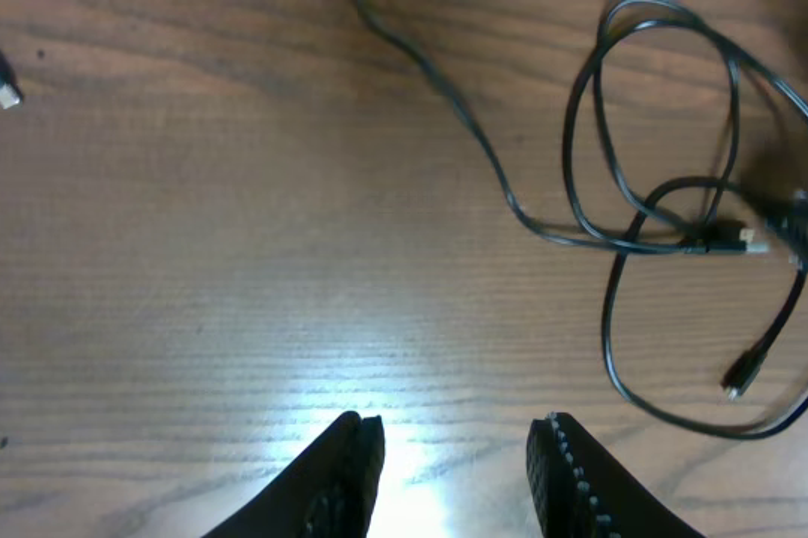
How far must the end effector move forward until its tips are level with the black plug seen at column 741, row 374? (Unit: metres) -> 0.166 metres.
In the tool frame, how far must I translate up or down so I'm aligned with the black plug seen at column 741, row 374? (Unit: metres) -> Down 0.115 metres.
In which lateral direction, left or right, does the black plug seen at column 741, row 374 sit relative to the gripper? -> Right!
